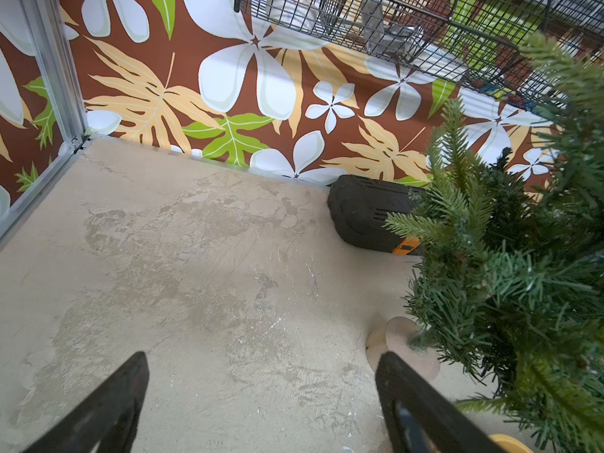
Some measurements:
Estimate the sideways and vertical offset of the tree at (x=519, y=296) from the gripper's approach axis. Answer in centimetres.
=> Aligning the claw with the tree at (x=519, y=296) in gripper coordinates takes 15.8cm right and 2.0cm down.
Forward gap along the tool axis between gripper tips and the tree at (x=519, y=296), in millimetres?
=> 59mm from the fingertips.
